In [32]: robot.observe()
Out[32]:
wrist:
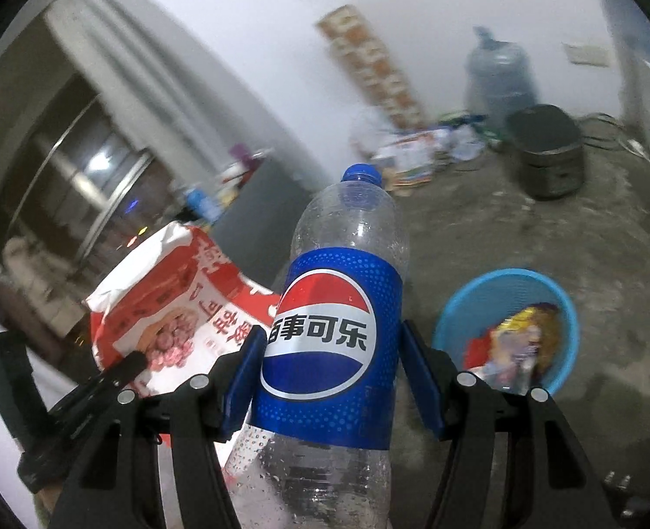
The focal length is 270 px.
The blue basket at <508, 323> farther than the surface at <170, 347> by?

23.9 cm

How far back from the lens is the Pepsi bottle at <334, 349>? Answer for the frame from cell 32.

8.7 cm

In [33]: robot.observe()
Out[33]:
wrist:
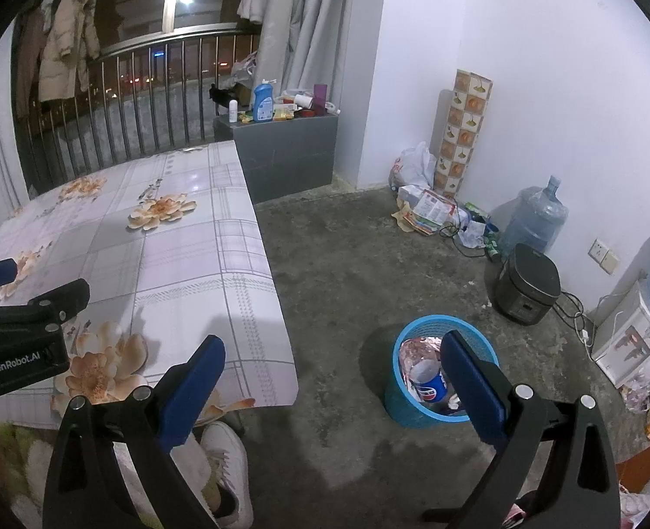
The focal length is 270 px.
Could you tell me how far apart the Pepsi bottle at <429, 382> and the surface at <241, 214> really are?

44.4 cm

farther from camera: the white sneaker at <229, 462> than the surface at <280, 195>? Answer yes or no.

No

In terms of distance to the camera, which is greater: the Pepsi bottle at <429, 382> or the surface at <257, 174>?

The surface at <257, 174>

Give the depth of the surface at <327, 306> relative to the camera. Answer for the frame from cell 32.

9.7 cm

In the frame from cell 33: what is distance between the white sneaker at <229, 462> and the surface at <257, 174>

112.0 cm

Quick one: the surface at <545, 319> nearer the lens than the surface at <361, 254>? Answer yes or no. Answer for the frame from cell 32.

No

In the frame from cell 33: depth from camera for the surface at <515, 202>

111.8 cm

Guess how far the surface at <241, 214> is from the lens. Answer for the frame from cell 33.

34.5 cm

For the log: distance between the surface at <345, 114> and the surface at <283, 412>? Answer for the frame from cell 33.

139.3 cm

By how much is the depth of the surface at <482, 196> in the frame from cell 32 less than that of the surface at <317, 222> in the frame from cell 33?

42.0 cm

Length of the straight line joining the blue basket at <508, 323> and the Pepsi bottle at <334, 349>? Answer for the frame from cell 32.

49.0 cm

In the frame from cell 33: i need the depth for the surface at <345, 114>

129.1 cm

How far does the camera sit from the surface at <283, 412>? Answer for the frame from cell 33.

58.6 cm

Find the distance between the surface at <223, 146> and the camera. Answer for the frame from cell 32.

132.2 cm

